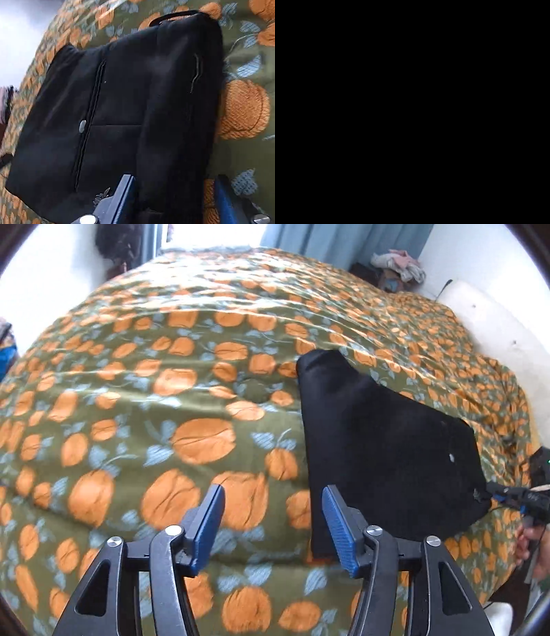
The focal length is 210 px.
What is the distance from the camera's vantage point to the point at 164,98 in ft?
0.441

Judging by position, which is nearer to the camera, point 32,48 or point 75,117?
point 75,117

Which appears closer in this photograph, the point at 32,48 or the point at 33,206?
the point at 33,206

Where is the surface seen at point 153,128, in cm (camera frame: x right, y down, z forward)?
(1.0, 1.1, 13.4)

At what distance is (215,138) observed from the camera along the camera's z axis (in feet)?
0.456

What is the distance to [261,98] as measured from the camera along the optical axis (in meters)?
0.129

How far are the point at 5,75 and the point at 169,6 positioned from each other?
7.038 ft

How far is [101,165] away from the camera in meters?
0.157

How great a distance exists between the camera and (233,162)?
12.3 centimetres

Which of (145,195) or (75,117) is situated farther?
(75,117)

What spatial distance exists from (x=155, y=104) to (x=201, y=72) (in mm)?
37

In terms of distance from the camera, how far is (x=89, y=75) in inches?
8.13

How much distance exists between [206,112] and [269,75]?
61 millimetres

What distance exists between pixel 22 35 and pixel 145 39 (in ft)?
7.831

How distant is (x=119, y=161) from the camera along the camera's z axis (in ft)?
0.484

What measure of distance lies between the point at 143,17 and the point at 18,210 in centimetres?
43.8

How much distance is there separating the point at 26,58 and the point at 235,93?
2.369 meters

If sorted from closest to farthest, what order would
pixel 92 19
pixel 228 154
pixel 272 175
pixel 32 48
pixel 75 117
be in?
pixel 272 175
pixel 228 154
pixel 75 117
pixel 92 19
pixel 32 48

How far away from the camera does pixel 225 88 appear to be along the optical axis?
151 mm

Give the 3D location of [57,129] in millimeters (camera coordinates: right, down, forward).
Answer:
(-89, 17, 220)

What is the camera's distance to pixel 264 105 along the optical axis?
4.93 inches

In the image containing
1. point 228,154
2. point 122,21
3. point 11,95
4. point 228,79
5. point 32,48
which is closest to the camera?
point 228,154

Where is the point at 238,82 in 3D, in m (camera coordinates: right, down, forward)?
(0.076, -0.023, 0.146)
